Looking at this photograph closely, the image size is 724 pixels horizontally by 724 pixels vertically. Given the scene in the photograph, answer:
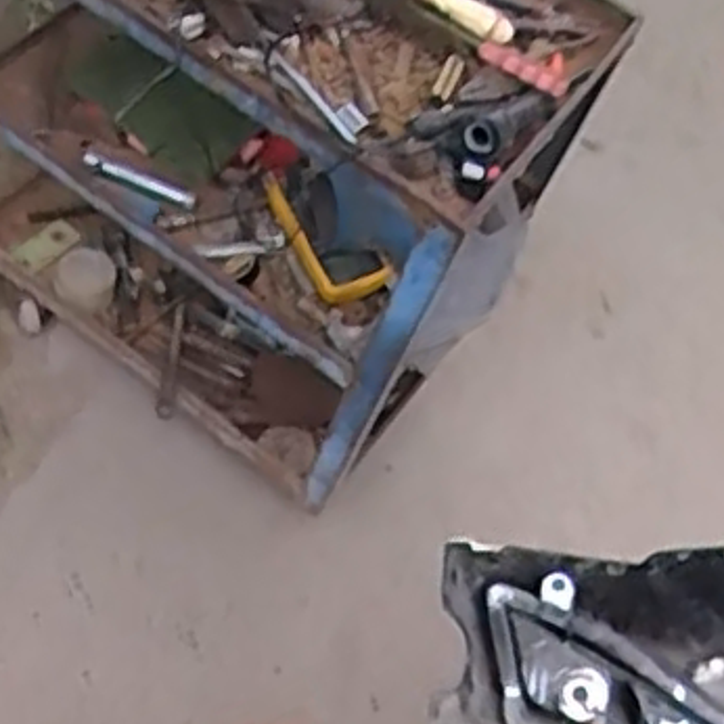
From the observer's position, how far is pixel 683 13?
221.5 centimetres

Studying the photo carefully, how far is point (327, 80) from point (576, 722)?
0.695m

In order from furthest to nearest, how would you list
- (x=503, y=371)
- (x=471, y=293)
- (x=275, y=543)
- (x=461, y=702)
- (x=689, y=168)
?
(x=689, y=168) > (x=503, y=371) > (x=275, y=543) > (x=471, y=293) > (x=461, y=702)

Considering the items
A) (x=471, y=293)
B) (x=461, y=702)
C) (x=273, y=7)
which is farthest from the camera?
(x=471, y=293)

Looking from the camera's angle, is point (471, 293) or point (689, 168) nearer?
point (471, 293)

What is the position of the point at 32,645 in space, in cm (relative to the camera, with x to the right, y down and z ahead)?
(-42.6, 36.5, 150.6)

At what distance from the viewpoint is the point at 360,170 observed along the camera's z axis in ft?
3.481

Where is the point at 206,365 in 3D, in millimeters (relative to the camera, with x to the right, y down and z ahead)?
(-219, 4, 1625)

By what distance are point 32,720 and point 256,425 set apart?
475mm

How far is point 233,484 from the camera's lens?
1.582 metres

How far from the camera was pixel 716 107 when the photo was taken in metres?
2.193

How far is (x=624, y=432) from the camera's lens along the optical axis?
208.3 centimetres

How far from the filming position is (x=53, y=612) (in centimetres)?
151.1

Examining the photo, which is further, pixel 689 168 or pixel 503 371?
pixel 689 168

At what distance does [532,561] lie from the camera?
69.9 cm

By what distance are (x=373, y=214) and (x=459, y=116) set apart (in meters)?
0.231

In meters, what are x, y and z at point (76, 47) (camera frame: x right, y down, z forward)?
(-0.376, -0.415, 1.484)

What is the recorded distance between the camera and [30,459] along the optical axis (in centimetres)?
154.2

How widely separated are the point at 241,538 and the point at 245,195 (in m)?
0.476

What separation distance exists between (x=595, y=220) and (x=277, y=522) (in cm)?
77.1

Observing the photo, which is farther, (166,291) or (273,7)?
(166,291)

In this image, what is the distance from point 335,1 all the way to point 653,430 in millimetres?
1162

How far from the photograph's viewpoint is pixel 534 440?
79.14 inches
